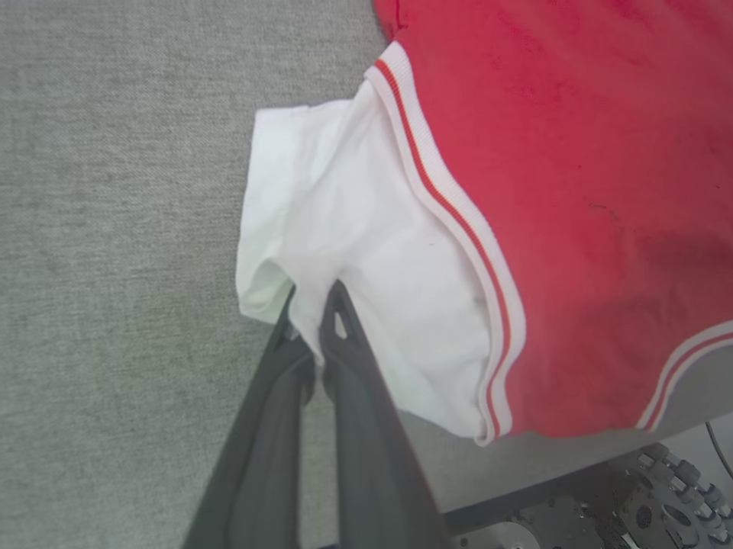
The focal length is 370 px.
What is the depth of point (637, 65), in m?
0.177
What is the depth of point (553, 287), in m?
0.152
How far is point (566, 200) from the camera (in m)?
0.158
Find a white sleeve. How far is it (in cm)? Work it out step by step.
Pixel: (345, 222)
Opposite edges: (259, 110), (426, 419)
Apparent size = √((426 - 259)² + (419 - 110)²) = 351 px
Actual size ≈ 12.7 cm
Depth = focal length · actual size / apparent size = 370 · 12.7 / 351 = 13.4 cm
